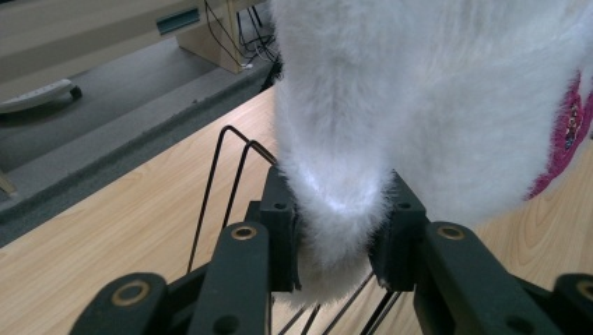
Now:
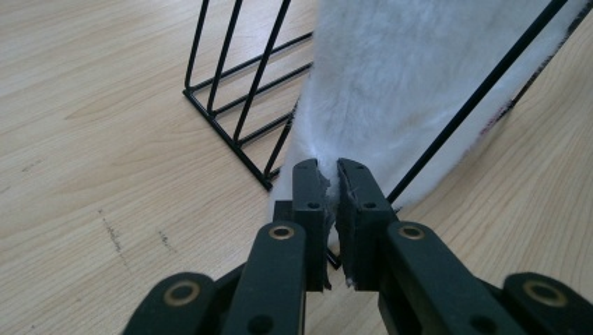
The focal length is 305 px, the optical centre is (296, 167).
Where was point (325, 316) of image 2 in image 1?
out of view
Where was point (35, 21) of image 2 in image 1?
[67, 246]
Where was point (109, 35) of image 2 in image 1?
[122, 251]
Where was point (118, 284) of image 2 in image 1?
out of view
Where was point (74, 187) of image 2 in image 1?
out of view
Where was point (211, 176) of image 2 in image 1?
out of view
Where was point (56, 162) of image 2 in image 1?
out of view
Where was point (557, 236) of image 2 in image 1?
out of view
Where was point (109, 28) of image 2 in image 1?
[121, 244]
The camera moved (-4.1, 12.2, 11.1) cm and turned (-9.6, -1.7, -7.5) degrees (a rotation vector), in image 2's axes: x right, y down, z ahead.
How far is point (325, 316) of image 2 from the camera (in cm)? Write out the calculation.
Same point in image 1: out of view, so can't triangulate
Depth: about 14.7 cm
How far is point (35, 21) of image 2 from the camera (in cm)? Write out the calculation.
Same point in image 1: (67, 246)
Lens distortion: small
Corrected for the turn = (67, 246) rotated by (9.6, 1.7, 7.5) degrees = (81, 164)
Disparity in y = 164 - 21 = 143 px
Pixels from centre = 164 - 167 = -3 px
Depth = (focal length * move down - pixels from centre * move ahead) / disparity = (305 * 12.2 - (-3) * 11.1) / 143 = (3721 - (-33.3)) / 143 = 3754.3 / 143 = 26.3 cm
